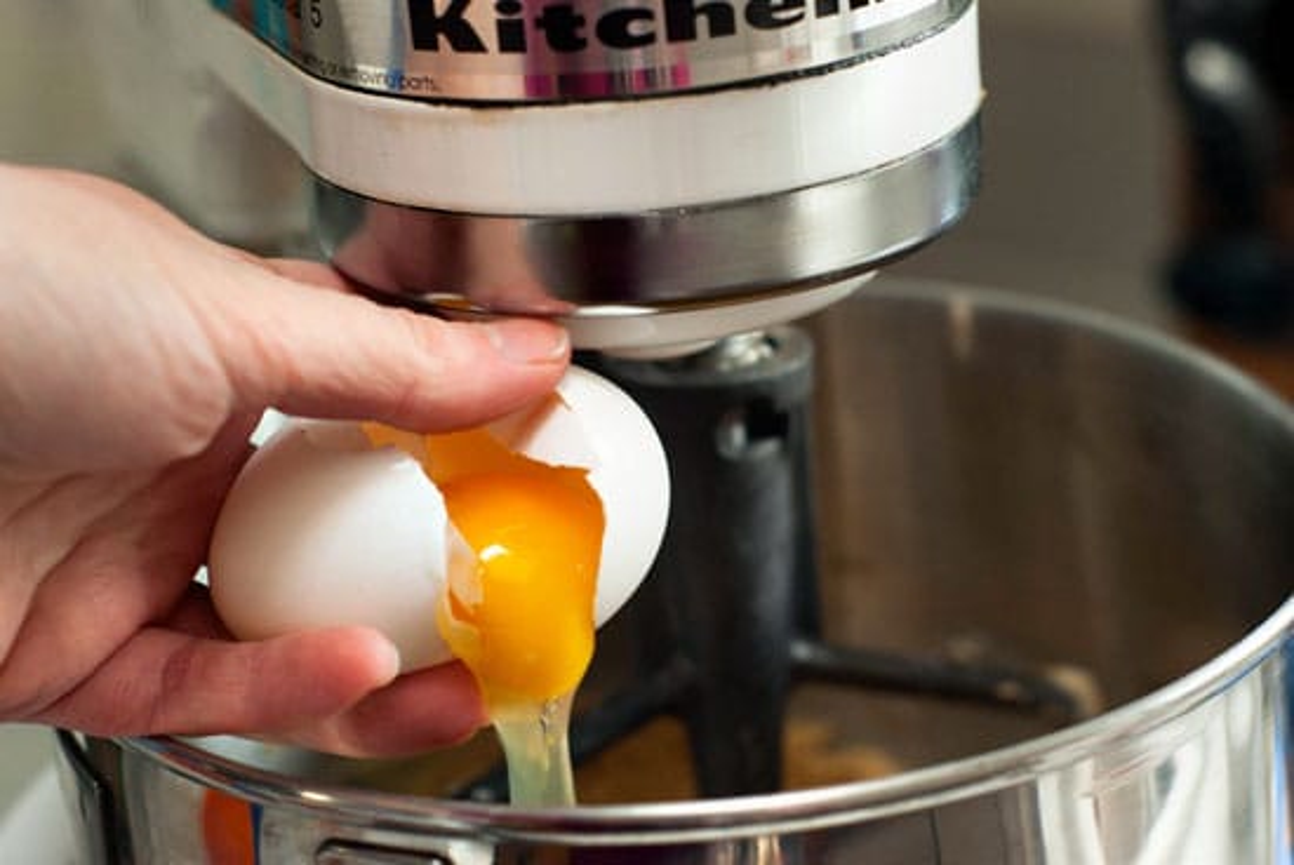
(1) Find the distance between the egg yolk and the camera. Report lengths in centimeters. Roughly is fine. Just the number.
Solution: 48
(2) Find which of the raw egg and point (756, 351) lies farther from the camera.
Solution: point (756, 351)
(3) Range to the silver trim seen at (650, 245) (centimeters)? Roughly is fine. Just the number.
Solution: 47
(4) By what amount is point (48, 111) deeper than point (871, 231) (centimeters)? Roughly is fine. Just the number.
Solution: 15
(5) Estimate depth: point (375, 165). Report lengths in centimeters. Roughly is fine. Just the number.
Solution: 48
